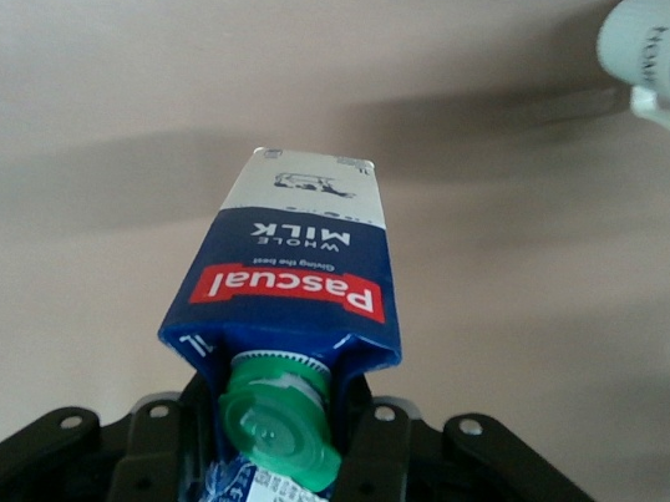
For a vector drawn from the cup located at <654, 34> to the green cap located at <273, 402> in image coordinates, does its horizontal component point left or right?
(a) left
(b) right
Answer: a
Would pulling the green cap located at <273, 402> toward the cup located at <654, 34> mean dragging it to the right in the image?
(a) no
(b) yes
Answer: b
